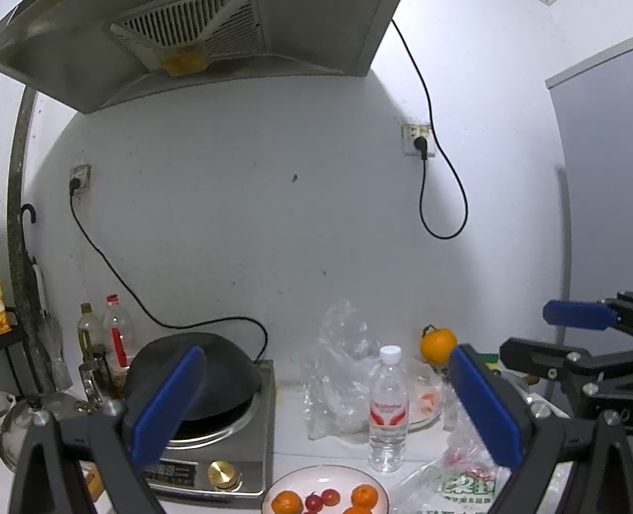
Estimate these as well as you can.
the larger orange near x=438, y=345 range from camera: 643 mm
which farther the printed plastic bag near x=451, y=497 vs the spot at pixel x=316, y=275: the spot at pixel x=316, y=275
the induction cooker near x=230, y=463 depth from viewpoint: 341 mm
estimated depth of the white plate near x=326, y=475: 371 mm
